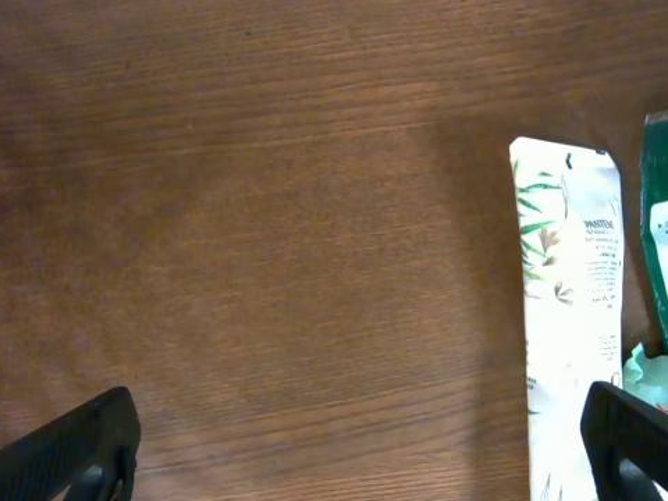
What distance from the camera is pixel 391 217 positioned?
9.34 inches

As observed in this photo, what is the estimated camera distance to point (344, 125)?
0.242m

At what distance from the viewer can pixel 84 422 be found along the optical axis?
0.263 feet

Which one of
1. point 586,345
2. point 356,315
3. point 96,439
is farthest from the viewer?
point 356,315

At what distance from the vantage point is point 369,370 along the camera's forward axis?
234 millimetres

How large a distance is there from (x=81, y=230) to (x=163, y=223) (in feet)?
0.148

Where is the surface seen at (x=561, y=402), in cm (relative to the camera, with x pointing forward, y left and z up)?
(20.3, -10.6, -7.1)

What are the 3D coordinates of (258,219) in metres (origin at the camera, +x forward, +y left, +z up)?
(0.243, 0.040, 0.017)

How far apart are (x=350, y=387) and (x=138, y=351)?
11.4 centimetres

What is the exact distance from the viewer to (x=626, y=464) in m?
0.077

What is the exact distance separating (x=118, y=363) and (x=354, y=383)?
4.92 inches

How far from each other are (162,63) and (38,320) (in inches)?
6.07

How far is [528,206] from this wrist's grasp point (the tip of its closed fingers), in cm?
13.4

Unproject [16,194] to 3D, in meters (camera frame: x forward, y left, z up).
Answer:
(0.255, 0.172, 0.031)

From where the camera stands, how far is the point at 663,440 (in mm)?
70

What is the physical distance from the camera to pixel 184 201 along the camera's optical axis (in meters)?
0.247

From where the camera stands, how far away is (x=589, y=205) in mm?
194

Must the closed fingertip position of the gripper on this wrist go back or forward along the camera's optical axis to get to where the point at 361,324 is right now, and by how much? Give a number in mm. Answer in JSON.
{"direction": "forward", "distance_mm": 141}

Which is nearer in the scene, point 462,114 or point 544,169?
point 544,169

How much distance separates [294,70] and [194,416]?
0.629 ft

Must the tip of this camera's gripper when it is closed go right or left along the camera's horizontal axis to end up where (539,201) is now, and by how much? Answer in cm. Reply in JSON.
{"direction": "right", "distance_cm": 8.3}

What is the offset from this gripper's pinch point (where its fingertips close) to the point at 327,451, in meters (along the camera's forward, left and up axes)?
(0.139, 0.008, -0.070)

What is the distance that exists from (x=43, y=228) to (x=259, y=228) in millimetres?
118

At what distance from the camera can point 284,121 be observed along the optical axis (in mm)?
245

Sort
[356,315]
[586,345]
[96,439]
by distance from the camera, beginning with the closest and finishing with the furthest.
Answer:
[96,439] < [586,345] < [356,315]

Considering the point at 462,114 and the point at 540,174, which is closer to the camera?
the point at 540,174

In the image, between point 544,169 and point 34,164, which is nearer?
point 544,169
